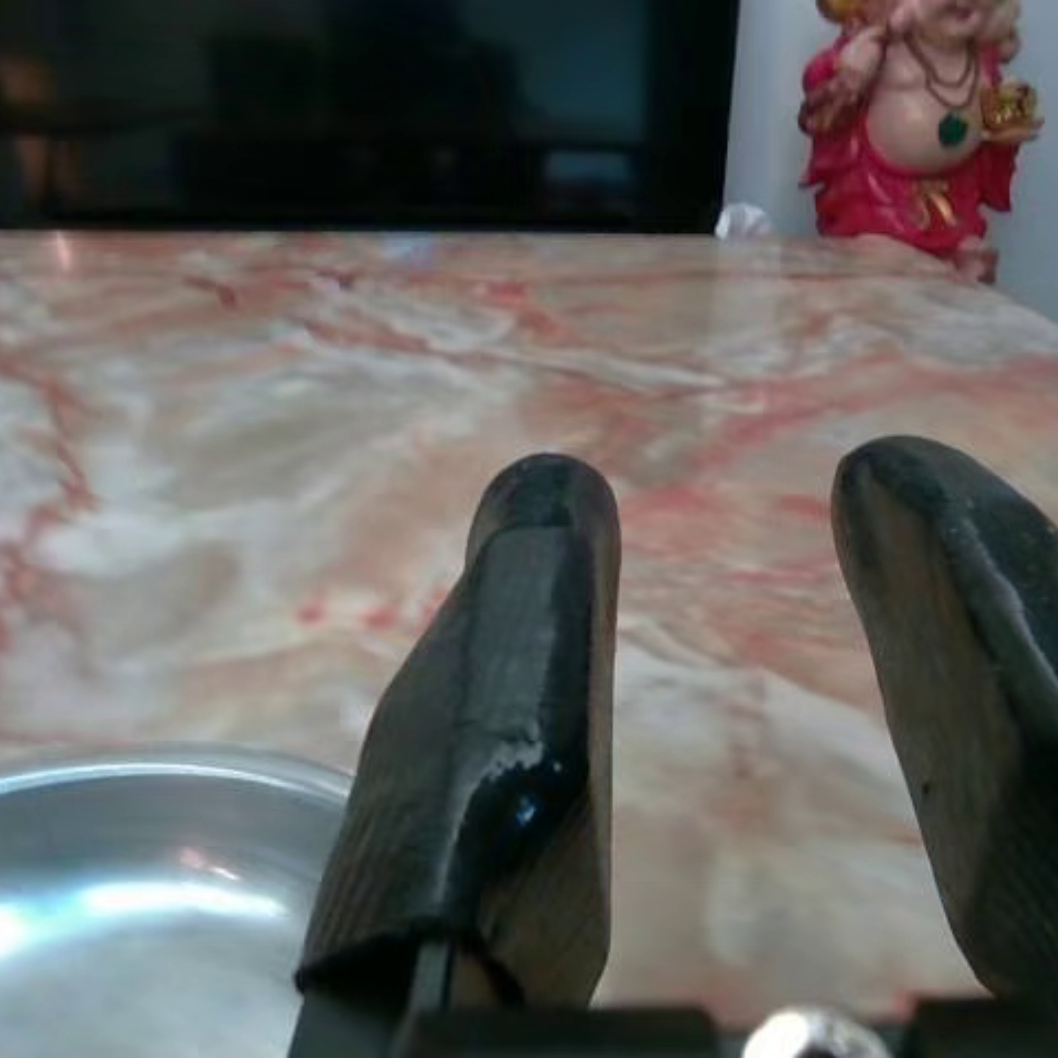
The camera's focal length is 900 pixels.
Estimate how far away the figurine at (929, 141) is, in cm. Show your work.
Actual size ≈ 27.6 cm
Edges: (814, 141), (1026, 141)
Size in pixels = 1026 - 814 = 212 px
Distance = focal length × actual size / size in pixels = 900 × 27.6 / 212 = 117.2 cm
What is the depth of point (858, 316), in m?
0.637
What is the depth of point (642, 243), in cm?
84.6
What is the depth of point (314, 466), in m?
0.398
